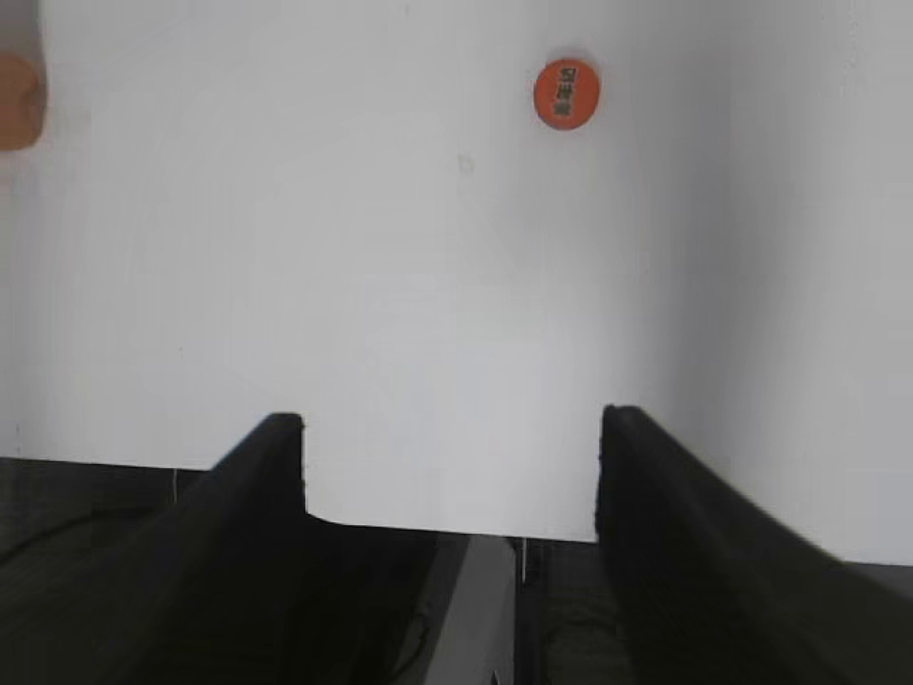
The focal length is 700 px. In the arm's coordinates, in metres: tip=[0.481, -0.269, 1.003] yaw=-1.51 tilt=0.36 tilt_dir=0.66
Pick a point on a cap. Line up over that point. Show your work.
Cap: pixel (568, 93)
Going straight down, the gripper lands at: (539, 310)
Offset right in the picture: about 0.012 m
Offset up in the picture: about 0.099 m
Picture right, in the arm's axes = (cos(yaw), sin(yaw)) = (cos(-1.51), sin(-1.51)) = (0.061, -0.998)
Picture up, in the arm's axes = (-sin(yaw), cos(yaw)) = (0.998, 0.061)
Move = offset right * picture right + offset up * picture up = 0.012 * (0.061, -0.998) + 0.099 * (0.998, 0.061) = (0.100, -0.006) m
New position = tip + move = (0.481, -0.269) + (0.100, -0.006) = (0.581, -0.275) m
Distance to move = sqrt(0.100^2 + (-0.006)^2) = 0.100 m
Lined up before the move (within 0.02 m)? 0.100 >= 0.02, so no
